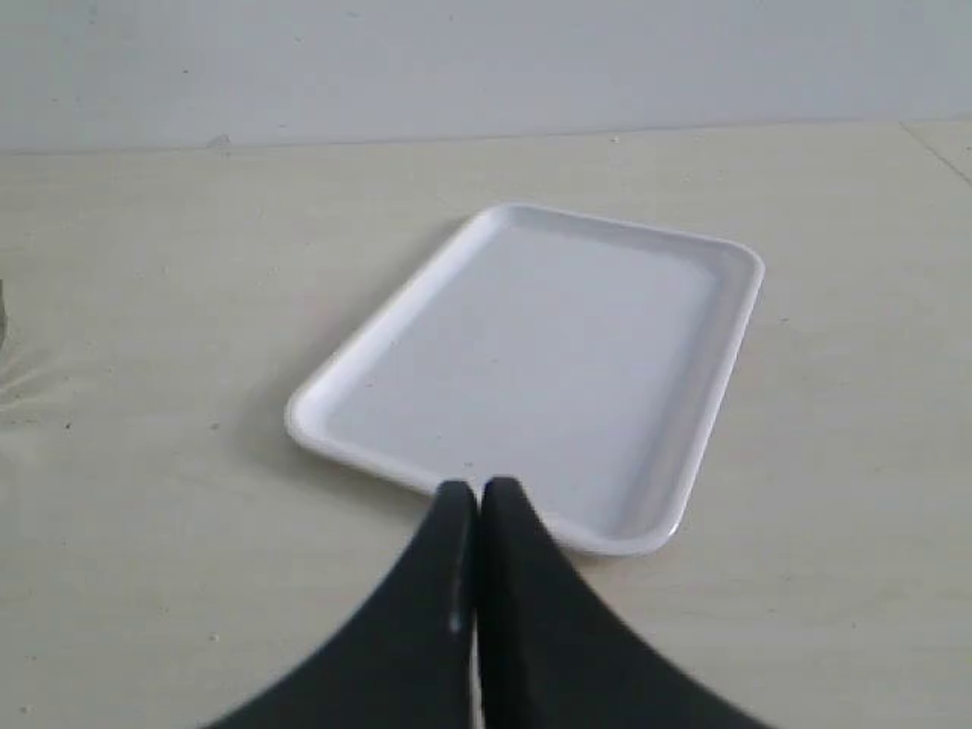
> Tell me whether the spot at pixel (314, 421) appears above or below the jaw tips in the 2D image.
above
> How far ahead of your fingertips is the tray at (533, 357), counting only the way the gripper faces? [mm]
283
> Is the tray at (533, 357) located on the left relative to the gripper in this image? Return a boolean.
false
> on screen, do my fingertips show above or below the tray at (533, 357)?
below
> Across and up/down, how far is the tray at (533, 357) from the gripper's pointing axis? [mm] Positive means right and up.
[32, -86]
